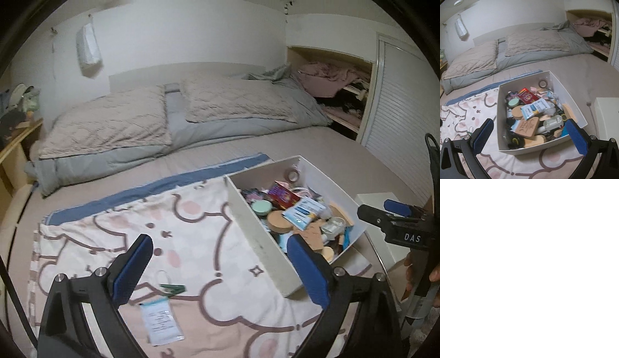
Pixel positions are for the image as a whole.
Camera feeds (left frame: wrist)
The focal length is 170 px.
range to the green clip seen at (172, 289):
30.2 cm
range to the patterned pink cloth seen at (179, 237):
40.4 cm
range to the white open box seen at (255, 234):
33.9 cm
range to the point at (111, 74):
69.4 cm
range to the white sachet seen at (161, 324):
24.0 cm
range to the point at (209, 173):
58.7 cm
